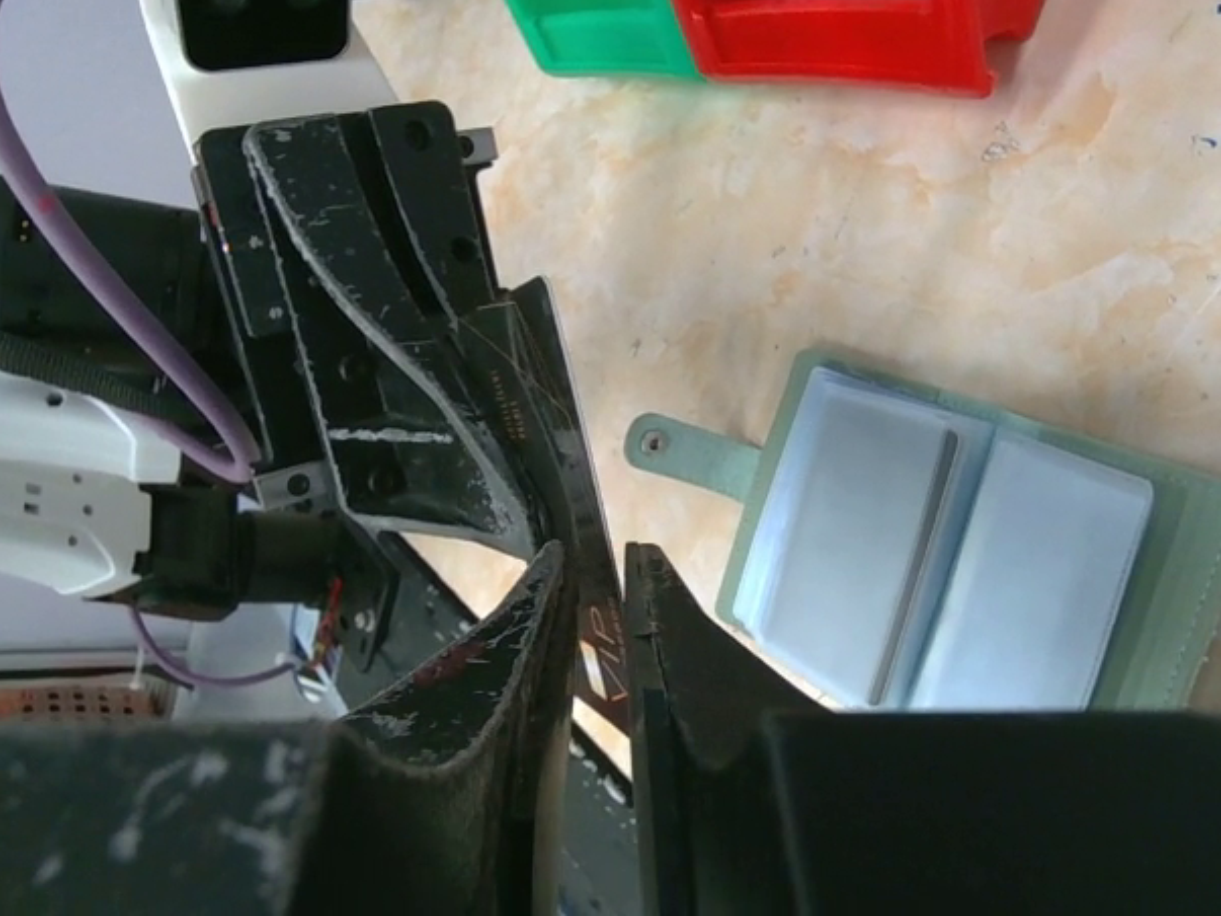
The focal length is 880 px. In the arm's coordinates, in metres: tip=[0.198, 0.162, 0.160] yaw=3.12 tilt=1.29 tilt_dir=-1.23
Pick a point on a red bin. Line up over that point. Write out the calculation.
Red bin: at (772, 29)
Spot straight below the gripper: (993, 591)
Gap right in the picture ~ -0.040 m
Gap up in the picture ~ 0.181 m
Picture right, in the arm's axes = (cos(yaw), sin(yaw)) = (cos(3.12), sin(3.12)) = (-1.000, 0.022)
Picture up, in the arm's axes = (-sin(yaw), cos(yaw)) = (-0.022, -1.000)
Move = gap right * picture right + gap up * picture up = -0.040 * (-1.000, 0.022) + 0.181 * (-0.022, -1.000) = (0.036, -0.182) m
Target = tip + move = (0.198, 0.162) + (0.036, -0.182) = (0.234, -0.020) m
Length of the move = sqrt(0.036**2 + (-0.182)**2) = 0.186 m
Already lined up (within 0.02 m)? 0.186 >= 0.02, so no
